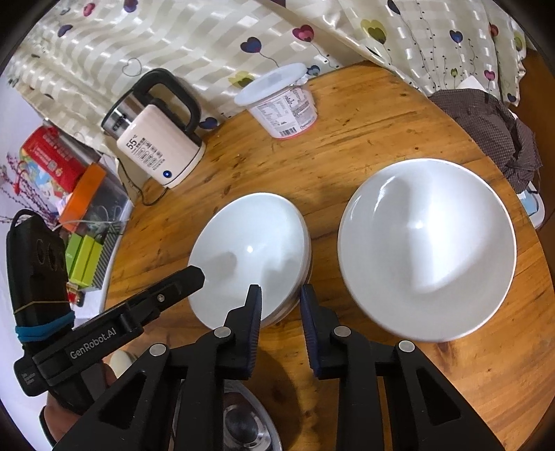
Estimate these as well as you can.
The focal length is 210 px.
Estimate, in the real 3D scene, the distance from the surface at 301,294 to the surface at 107,143. A rough figure will do.

641 mm

Does the camera see the surface at 301,294 from a shorter distance than the surface at 307,88?

Yes

what's the real distance the single larger white bowl near 427,243 to the round wooden table near 364,139
A rough figure will do.

164 mm

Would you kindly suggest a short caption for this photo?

Tabletop scene by a window

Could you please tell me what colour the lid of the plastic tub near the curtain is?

The lid of the tub is a pale bluish grey.

Need the closer of the surface at 370,264 and the round wooden table near 364,139 to the camera.

The surface at 370,264

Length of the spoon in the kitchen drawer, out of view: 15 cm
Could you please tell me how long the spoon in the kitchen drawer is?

The spoon in the kitchen drawer is 15 cm long.

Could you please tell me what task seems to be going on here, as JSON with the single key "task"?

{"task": "handling a white bowl on a wooden table with a black gripper"}

